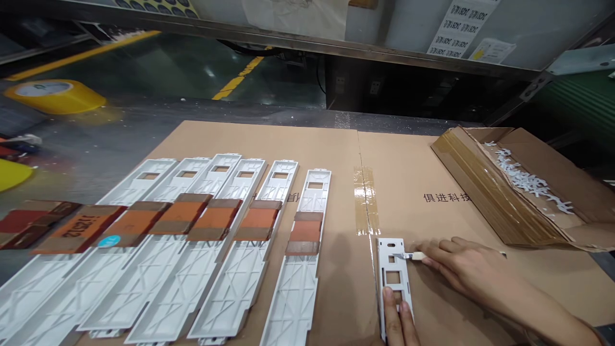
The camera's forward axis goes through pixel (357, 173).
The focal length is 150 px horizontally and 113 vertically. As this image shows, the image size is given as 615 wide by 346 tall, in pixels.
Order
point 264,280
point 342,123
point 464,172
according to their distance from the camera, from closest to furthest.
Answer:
point 264,280 < point 464,172 < point 342,123

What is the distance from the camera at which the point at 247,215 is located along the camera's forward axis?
248 mm

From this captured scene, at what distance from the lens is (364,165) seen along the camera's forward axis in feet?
1.210

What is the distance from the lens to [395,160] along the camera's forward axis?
0.397m

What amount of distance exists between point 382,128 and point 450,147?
209 millimetres

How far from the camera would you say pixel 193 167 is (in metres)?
0.313

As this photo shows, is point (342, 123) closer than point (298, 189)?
No

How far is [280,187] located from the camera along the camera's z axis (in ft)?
1.006

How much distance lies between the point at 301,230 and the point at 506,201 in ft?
1.230

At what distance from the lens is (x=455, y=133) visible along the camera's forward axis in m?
0.376

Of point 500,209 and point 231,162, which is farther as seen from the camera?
point 231,162

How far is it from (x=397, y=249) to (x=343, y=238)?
9.5cm

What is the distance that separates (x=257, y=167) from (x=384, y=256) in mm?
332

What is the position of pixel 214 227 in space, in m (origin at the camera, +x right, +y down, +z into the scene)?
(-0.216, 0.109, 0.230)

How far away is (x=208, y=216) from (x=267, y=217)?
89 millimetres

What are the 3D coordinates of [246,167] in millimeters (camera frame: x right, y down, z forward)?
(-237, -16, 326)

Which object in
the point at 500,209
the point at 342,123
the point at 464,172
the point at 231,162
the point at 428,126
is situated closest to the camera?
the point at 500,209

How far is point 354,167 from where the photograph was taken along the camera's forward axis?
0.360 metres

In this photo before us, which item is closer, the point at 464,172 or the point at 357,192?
the point at 357,192

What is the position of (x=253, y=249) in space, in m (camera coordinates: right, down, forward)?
(-0.160, 0.157, 0.235)

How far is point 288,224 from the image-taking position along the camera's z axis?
0.271 metres

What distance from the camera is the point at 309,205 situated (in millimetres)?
289

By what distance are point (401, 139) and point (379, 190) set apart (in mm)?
237
